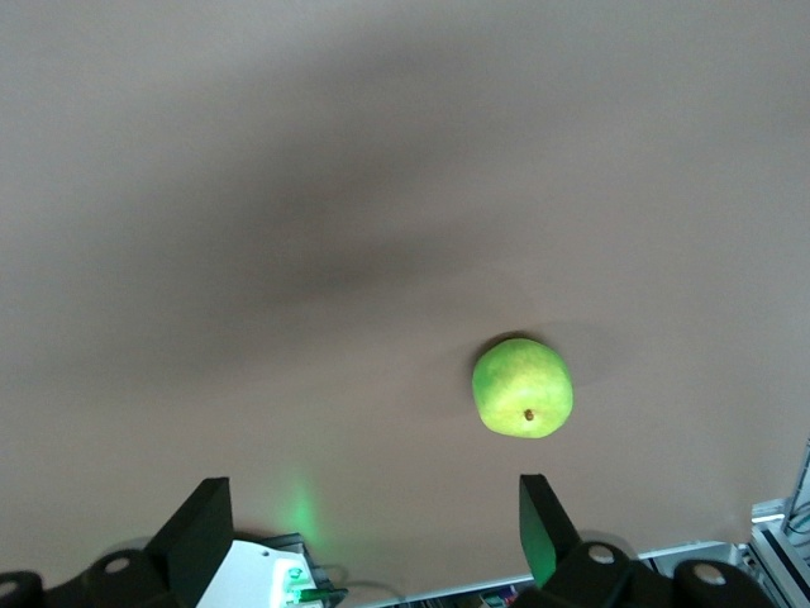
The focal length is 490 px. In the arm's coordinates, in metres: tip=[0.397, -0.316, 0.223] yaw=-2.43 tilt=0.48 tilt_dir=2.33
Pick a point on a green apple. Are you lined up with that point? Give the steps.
Green apple: pixel (522, 386)
Where the gripper would land: (381, 212)
Offset right in the image ≈ 0.103 m
Offset up in the image ≈ -0.119 m
Image right, in the arm's axes = (cos(yaw), sin(yaw)) = (cos(-2.43), sin(-2.43)) = (-0.757, -0.653)
Image up, in the arm's axes = (-sin(yaw), cos(yaw)) = (0.653, -0.757)
Move = offset right × image right + offset up × image up = 0.103 × (-0.757, -0.653) + (-0.119) × (0.653, -0.757) = (-0.156, 0.023) m
New position = tip + move = (0.397, -0.316) + (-0.156, 0.023) = (0.241, -0.293) m
Distance to move = √((-0.156)² + 0.023²) = 0.158 m
Lined up (within 0.02 m)? 0.158 ≥ 0.02, so no
